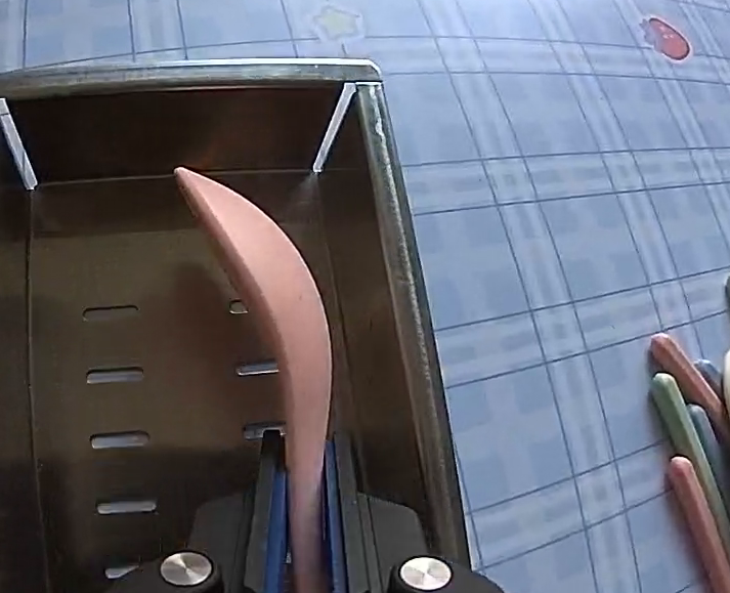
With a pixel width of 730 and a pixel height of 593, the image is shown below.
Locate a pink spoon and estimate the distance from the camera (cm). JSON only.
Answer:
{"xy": [283, 312], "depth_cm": 11.2}

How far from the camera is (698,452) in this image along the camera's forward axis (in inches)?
6.99

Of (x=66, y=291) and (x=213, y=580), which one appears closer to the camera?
(x=213, y=580)

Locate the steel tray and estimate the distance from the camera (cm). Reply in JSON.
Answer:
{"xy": [405, 271], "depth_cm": 12.9}

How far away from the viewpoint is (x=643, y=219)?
0.678 ft

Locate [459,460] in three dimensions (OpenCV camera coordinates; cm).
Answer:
(2.5, 4.3, 16.2)

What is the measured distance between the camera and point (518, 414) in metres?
0.171

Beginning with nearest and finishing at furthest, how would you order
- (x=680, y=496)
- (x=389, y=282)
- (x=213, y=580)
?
(x=213, y=580)
(x=389, y=282)
(x=680, y=496)

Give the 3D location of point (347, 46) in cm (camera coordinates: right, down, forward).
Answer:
(-0.5, -8.1, 19.4)

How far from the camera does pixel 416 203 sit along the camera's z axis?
18.2 centimetres

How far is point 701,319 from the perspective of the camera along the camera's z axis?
0.202m

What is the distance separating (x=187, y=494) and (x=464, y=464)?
0.234 feet

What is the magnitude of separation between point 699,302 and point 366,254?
0.447ft

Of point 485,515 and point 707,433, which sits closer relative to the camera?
point 485,515

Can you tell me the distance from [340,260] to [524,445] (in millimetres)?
72

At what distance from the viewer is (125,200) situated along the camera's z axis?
0.157m

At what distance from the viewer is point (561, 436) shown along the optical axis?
0.565 ft

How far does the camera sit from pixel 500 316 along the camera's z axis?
0.585ft

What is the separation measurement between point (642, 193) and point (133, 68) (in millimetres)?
174
